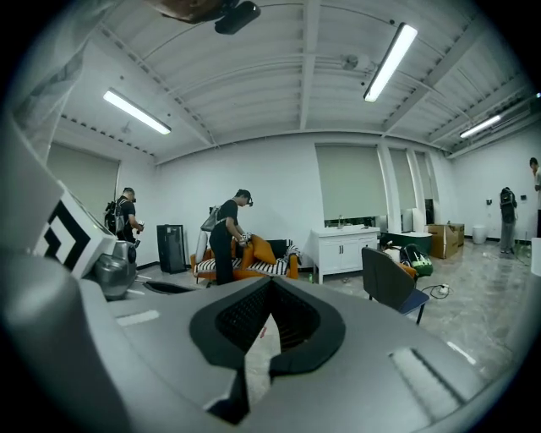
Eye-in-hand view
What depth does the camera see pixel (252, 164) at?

Somewhere near 2.39m.

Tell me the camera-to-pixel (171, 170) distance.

The depth is 2.63m.

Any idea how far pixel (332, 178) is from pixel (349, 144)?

Straight line: 0.90m.

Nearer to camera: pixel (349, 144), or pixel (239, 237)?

Pixel (239, 237), I think.

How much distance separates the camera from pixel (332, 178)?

That's 2.29m.

